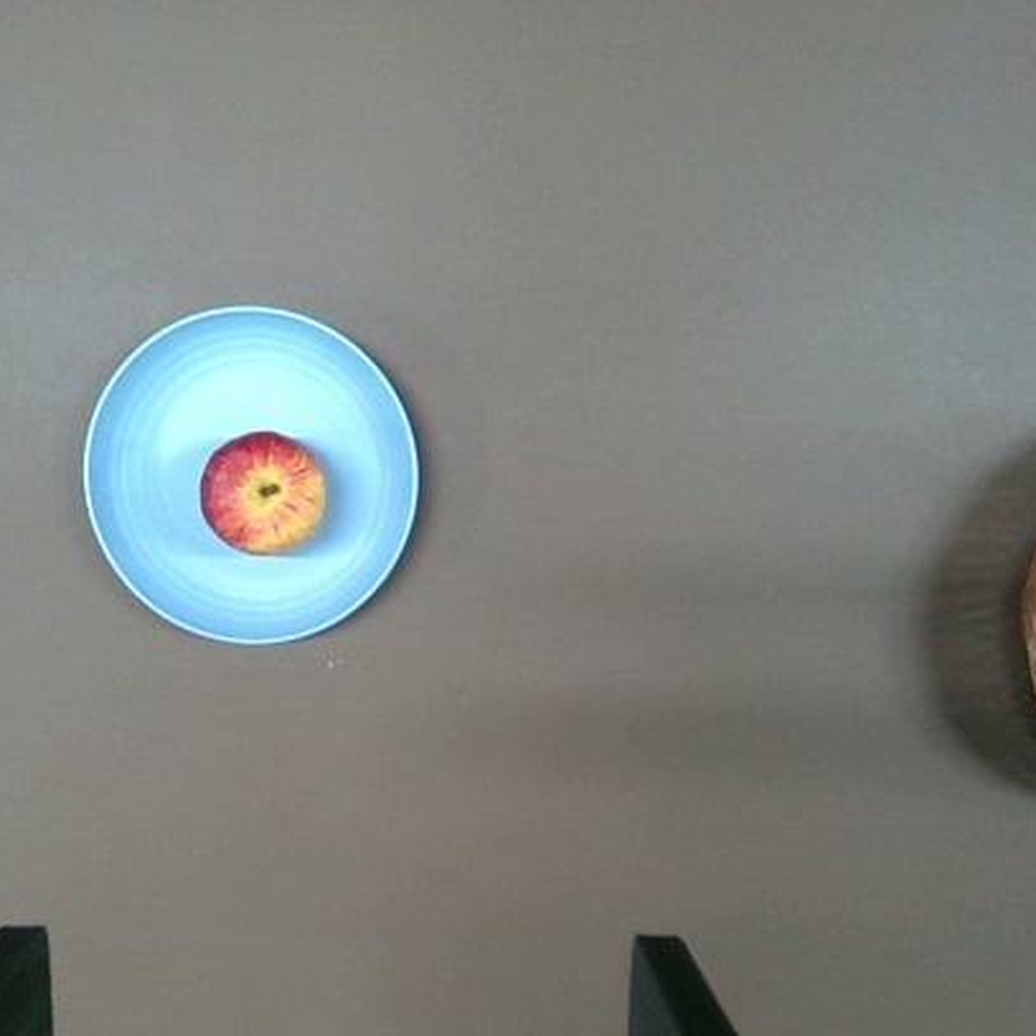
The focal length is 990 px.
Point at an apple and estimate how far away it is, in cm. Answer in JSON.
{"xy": [262, 488], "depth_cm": 54.5}
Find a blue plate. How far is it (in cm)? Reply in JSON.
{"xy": [224, 374], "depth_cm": 59.2}
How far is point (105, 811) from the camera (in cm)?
64.8
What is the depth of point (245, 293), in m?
0.589
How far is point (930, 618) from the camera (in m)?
0.614
